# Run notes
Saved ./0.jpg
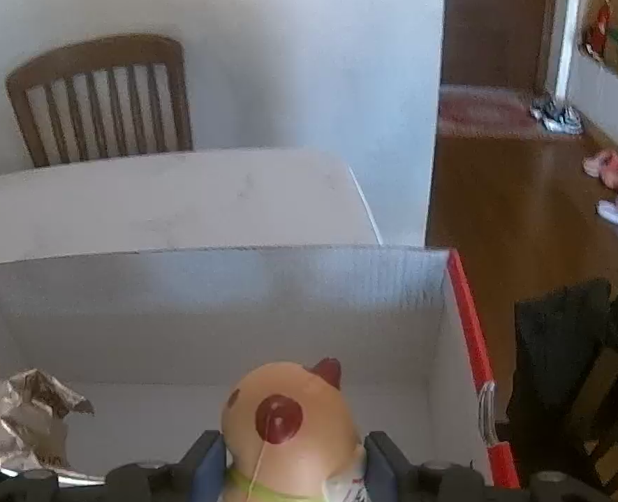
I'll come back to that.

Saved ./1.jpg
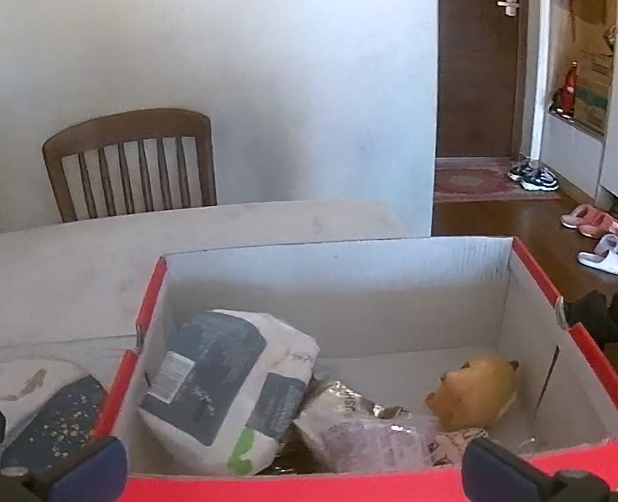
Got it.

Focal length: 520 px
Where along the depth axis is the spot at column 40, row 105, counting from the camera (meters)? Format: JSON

{"value_m": 1.23}

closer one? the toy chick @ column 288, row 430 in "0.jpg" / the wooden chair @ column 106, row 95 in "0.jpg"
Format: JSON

{"value": "toy chick"}

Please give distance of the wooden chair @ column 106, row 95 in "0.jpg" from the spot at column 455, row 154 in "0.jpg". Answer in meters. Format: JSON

{"value_m": 1.56}

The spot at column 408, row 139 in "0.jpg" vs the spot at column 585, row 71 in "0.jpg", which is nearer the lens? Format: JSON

{"value": "spot at column 408, row 139 in \"0.jpg\""}

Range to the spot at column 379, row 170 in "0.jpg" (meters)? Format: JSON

{"value_m": 1.38}

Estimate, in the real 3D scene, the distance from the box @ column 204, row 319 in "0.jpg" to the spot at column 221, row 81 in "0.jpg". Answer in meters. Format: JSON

{"value_m": 1.02}

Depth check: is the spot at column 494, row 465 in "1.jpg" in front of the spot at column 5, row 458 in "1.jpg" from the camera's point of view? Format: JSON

{"value": true}

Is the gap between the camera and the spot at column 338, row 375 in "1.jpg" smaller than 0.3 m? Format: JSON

{"value": false}

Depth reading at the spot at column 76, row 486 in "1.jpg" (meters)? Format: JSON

{"value_m": 0.09}

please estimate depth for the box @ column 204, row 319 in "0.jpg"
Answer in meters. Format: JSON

{"value_m": 0.30}

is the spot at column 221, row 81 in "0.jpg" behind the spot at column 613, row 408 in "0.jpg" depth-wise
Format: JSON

{"value": true}

